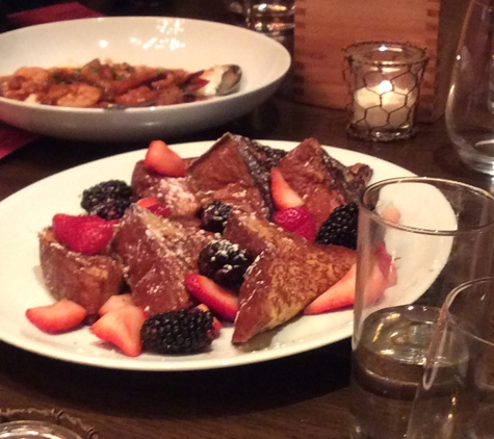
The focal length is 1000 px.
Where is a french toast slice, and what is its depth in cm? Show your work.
Location: (280, 273)
Endpoints: (232, 341), (310, 241)
Span in pixels = sqrt((310 - 232)^2 + (341 - 241)^2) = 127 px
True span: about 6.7 cm
Distance from the camera = focal length * true span / span in pixels = 1000 * 6.7 / 127 = 52.8 cm
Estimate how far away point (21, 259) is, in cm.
57.7
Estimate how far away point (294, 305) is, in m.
0.512
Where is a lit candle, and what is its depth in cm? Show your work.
Location: (384, 105)
Endpoints: (354, 106), (414, 103)
Span in pixels = sqrt((414 - 354)^2 + (106 - 103)^2) = 60 px
True span: about 4.5 cm
Distance from the camera = focal length * true span / span in pixels = 1000 * 4.5 / 60 = 75.0 cm
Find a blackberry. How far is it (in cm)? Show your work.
Location: (178, 332)
Endpoints: (140, 337), (212, 327)
Span in pixels = sqrt((212 - 140)^2 + (337 - 327)^2) = 73 px
True span: about 3.5 cm
Distance from the camera = focal length * true span / span in pixels = 1000 * 3.5 / 73 = 47.9 cm
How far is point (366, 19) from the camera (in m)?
0.769
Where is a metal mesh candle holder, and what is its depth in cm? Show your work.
Location: (384, 88)
Endpoints: (379, 140), (388, 42)
Span in pixels = sqrt((388 - 379)^2 + (140 - 42)^2) = 98 px
True span: about 7.4 cm
Distance from the camera = focal length * true span / span in pixels = 1000 * 7.4 / 98 = 75.5 cm
